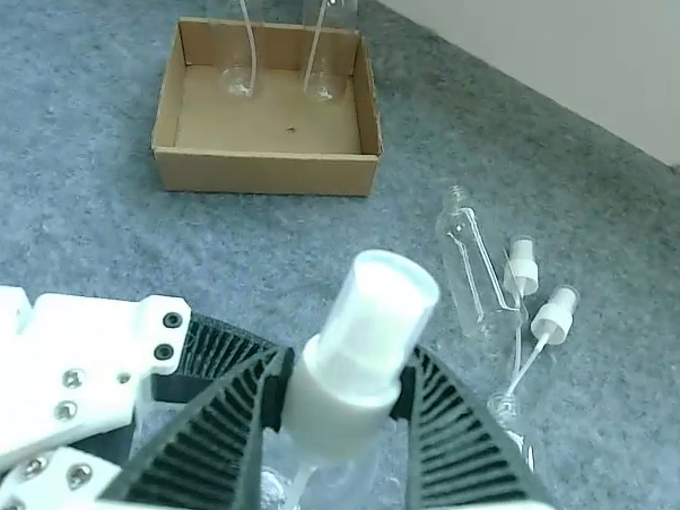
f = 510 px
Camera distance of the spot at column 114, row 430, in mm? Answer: Approximately 131 millimeters
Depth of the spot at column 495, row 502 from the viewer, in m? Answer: Approximately 0.078 meters
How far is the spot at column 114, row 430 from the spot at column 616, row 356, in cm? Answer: Approximately 32.1 centimeters
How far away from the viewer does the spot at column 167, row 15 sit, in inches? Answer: Approximately 18.8 inches
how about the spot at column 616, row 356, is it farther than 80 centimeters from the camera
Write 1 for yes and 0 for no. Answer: 0
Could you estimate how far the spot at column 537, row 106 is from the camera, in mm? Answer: Approximately 471 millimeters
